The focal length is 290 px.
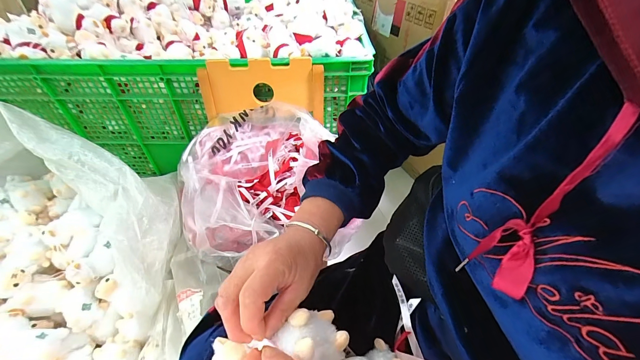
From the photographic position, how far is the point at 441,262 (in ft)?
1.00

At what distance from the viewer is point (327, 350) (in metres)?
0.27

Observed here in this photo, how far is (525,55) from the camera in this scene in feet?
0.74

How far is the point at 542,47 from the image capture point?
209 millimetres

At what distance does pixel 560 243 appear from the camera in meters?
0.20

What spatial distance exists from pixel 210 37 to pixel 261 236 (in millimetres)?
746

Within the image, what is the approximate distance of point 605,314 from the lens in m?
0.17

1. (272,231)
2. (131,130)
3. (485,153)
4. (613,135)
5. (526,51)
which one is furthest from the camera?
(131,130)

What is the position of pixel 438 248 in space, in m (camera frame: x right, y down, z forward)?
(0.129, 0.075, 0.311)

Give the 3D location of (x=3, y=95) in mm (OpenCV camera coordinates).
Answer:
(-772, -206, 696)

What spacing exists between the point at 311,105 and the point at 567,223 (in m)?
0.59

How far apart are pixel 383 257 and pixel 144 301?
1.472 ft

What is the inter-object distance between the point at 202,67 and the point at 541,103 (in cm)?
63.7

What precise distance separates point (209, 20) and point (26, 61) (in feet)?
1.79

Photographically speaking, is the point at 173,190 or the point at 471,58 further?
the point at 173,190

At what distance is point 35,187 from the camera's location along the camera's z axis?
2.515 feet

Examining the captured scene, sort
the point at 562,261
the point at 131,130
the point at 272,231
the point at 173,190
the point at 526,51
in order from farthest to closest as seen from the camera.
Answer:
the point at 131,130
the point at 173,190
the point at 272,231
the point at 526,51
the point at 562,261

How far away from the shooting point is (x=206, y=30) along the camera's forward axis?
97.9 centimetres

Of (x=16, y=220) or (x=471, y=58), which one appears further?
(x=16, y=220)

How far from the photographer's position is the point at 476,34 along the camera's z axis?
0.796 feet

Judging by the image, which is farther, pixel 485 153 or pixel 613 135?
pixel 485 153

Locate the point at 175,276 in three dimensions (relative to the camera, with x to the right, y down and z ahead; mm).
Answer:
(-298, 199, 589)

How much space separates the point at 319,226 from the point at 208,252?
1.205 feet
